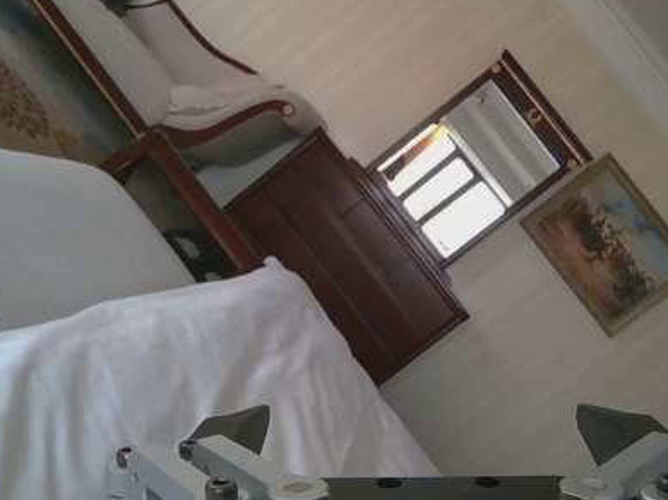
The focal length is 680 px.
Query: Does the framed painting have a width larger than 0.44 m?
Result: yes
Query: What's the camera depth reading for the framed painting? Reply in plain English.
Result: About 3.67 m.
